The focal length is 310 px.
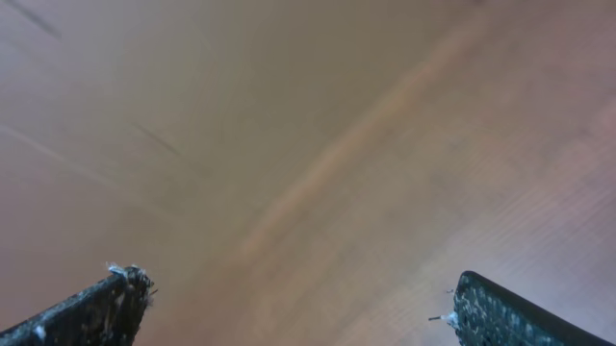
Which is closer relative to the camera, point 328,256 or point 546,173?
point 546,173

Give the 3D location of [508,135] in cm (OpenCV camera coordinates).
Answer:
(30.1, -5.4, 45.8)

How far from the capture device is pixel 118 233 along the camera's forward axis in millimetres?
681

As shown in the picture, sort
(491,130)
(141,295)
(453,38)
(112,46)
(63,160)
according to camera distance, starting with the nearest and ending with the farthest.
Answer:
(141,295)
(491,130)
(112,46)
(63,160)
(453,38)

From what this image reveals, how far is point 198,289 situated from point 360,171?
0.504 meters

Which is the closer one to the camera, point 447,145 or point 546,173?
point 546,173

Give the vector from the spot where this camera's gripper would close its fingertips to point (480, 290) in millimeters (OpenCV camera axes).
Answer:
(47, -3, -13)

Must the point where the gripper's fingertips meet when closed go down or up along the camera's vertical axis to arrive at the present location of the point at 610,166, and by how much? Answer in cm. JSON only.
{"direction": "up", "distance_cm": 4.1}

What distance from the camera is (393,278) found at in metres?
0.454

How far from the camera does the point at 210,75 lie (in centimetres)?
58.5

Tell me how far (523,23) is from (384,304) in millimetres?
548

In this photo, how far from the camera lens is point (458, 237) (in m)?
0.423

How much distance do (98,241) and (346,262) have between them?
543 millimetres

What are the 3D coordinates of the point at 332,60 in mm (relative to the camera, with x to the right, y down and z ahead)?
(56, -230, 641)

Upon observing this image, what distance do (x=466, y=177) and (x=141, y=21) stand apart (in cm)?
57.7

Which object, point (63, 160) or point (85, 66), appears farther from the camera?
point (63, 160)

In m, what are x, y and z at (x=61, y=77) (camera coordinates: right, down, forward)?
(-0.407, -0.158, 0.515)

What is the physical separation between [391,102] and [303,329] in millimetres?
487

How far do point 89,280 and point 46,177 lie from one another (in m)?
0.275

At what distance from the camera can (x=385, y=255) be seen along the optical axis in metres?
0.485

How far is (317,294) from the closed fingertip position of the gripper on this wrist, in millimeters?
469

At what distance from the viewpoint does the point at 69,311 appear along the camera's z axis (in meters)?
0.067

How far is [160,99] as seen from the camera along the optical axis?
57.8 cm

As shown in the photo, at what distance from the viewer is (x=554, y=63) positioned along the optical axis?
472 millimetres

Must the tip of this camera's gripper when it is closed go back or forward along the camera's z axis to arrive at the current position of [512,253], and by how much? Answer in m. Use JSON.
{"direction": "forward", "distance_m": 0.275}

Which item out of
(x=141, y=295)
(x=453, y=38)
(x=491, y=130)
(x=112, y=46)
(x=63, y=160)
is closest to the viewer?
(x=141, y=295)

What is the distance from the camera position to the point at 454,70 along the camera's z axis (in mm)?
610
